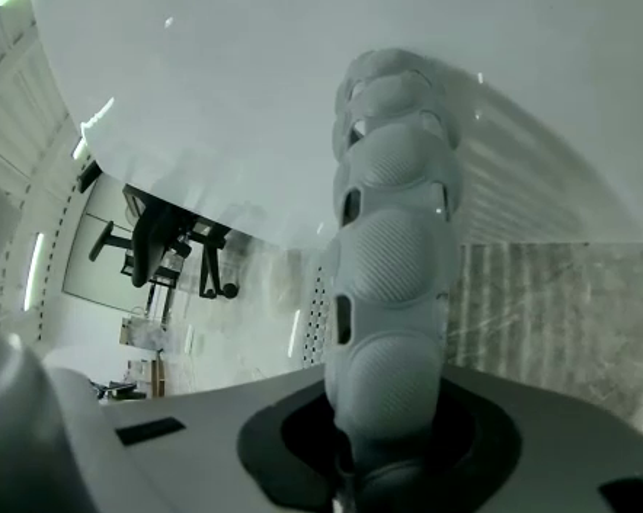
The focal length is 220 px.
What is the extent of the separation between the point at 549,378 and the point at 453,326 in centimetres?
14.5

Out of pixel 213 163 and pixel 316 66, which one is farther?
pixel 213 163

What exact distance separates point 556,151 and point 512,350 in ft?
0.78

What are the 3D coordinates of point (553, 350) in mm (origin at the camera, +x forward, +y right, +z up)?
(153, 259, -117)

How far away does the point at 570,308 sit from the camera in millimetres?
148

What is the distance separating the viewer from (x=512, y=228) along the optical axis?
19.4cm

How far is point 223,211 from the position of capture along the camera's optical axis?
47.5 cm

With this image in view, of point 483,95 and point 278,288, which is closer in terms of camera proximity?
point 483,95

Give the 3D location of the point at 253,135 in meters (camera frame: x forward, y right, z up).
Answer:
(0.188, -0.065, 0.107)

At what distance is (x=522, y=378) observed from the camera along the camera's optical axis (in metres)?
0.17

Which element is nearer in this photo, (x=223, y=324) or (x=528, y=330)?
(x=528, y=330)

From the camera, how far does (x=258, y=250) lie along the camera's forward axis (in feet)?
3.00

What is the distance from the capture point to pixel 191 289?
2.12 m

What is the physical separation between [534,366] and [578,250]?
15.8 centimetres

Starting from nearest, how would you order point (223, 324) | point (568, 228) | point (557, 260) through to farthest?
point (568, 228) < point (557, 260) < point (223, 324)

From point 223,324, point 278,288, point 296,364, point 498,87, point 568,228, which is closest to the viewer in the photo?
point 498,87

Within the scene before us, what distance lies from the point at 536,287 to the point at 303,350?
0.48m

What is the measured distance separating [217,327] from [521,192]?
4.177 ft

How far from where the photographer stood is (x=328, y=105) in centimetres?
13.1

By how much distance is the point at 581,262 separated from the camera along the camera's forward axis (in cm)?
14.7

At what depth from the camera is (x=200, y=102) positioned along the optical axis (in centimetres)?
15.6

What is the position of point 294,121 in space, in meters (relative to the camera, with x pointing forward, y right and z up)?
(0.156, -0.025, 0.102)

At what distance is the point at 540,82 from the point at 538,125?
0.03 m
